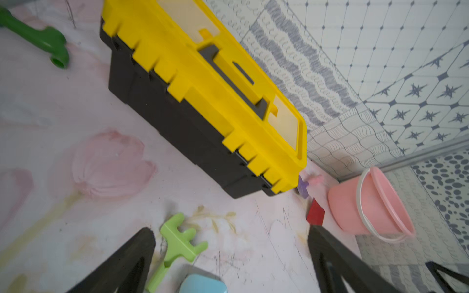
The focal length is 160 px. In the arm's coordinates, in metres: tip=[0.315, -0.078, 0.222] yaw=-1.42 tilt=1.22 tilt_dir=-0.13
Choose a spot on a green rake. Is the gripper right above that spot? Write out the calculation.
Green rake: at (181, 241)
Spot straight below the gripper: (141, 259)
Error right in the picture ≈ 0.049 m
Error up in the picture ≈ 0.025 m
Picture right, in the arm's axes = (cos(yaw), sin(yaw)) = (cos(-1.42), sin(-1.42)) = (0.150, -0.989)
Picture up, in the arm's axes = (-sin(yaw), cos(yaw)) = (0.989, 0.150)
Move = error right × picture right + error up × picture up = 0.049 × (0.150, -0.989) + 0.025 × (0.989, 0.150) = (0.032, -0.045) m
New position = tip + move = (0.315, -0.078) + (0.032, -0.045) = (0.347, -0.123) m
Length of the move = √(0.032² + (-0.045)²) = 0.055 m
Lined up (within 0.02 m)? 0.055 ≥ 0.02, so no
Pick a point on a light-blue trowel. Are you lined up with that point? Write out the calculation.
Light-blue trowel: at (203, 284)
Spot straight below the gripper: (141, 259)
Error right in the picture ≈ 0.091 m
Error up in the picture ≈ -0.025 m
Picture right, in the arm's axes = (cos(yaw), sin(yaw)) = (cos(-1.42), sin(-1.42)) = (0.150, -0.989)
Picture up, in the arm's axes = (-sin(yaw), cos(yaw)) = (0.989, 0.150)
Move = error right × picture right + error up × picture up = 0.091 × (0.150, -0.989) + (-0.025) × (0.989, 0.150) = (-0.011, -0.094) m
New position = tip + move = (0.315, -0.078) + (-0.011, -0.094) = (0.304, -0.172) m
Length of the move = √((-0.011)² + (-0.094)²) = 0.095 m
Lined up (within 0.02 m)? 0.095 ≥ 0.02, so no
